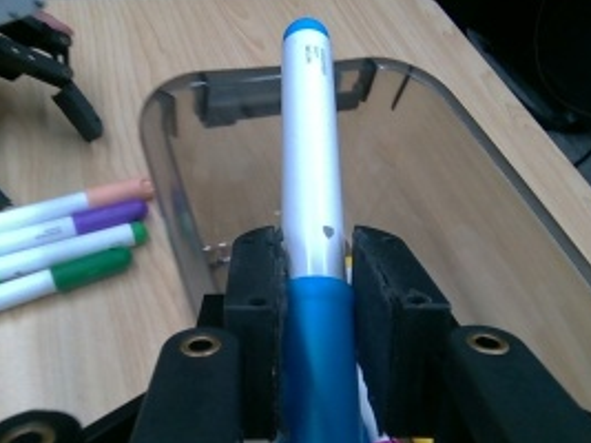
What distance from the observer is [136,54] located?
417 mm

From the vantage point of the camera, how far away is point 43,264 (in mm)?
276

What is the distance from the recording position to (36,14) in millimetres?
311

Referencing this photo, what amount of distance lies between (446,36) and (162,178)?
0.458 m

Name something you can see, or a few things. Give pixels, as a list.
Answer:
- clear plastic bin [479, 167]
- blue-capped white marker [310, 134]

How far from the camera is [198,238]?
17.2 centimetres

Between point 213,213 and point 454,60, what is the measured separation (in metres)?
0.344

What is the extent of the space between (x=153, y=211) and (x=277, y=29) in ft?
0.827

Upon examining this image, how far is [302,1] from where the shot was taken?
0.521 metres

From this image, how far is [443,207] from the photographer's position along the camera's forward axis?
275 mm

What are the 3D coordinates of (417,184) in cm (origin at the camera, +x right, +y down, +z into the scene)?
(7.1, -2.1, 28.8)

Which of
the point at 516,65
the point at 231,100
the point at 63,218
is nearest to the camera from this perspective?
the point at 231,100

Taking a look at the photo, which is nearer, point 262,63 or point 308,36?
point 308,36

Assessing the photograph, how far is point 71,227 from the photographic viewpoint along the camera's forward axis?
291 mm

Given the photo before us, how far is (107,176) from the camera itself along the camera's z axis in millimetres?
338

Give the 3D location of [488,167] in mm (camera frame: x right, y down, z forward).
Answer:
(95, -27, 242)

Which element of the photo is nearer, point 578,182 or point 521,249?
point 521,249

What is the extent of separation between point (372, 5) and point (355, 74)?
334 mm
